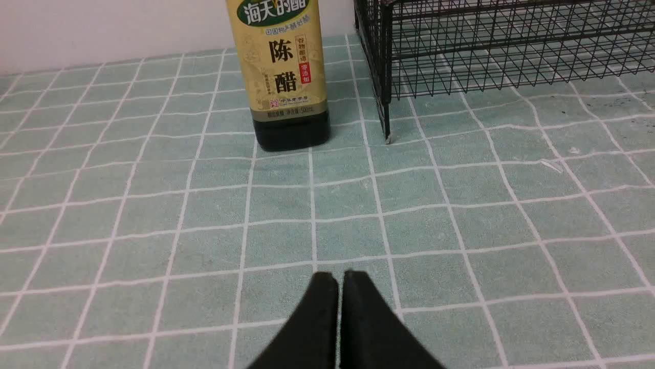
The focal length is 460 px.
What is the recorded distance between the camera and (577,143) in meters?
0.375

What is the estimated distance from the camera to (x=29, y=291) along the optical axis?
0.298 meters

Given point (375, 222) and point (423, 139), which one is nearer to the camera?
point (375, 222)

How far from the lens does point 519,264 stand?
0.950ft

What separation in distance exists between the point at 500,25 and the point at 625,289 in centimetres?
36.6

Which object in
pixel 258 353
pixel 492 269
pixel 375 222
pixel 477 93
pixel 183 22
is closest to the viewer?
pixel 258 353

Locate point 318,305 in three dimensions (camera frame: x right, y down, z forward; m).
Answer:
(-0.002, 0.024, 0.095)

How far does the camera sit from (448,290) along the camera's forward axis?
27.9 centimetres

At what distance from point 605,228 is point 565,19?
1.108ft

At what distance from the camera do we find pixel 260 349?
0.258 m

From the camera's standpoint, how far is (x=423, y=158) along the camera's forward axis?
372mm

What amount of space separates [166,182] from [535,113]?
32.0cm

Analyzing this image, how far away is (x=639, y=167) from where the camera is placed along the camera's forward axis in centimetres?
35.0

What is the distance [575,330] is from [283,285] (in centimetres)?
16.8

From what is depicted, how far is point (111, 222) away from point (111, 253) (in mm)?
33

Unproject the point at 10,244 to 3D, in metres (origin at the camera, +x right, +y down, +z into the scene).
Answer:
(-0.228, 0.039, 0.330)

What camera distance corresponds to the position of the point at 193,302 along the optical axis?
284 mm

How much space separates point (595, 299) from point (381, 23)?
0.225 meters

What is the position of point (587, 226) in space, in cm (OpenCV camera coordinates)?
(17.2, 2.4, 31.0)

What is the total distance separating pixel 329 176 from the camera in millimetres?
363

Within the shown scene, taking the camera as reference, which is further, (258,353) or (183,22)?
(183,22)

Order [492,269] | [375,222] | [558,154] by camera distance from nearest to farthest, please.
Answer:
[492,269]
[375,222]
[558,154]

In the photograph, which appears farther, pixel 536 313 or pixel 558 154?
pixel 558 154
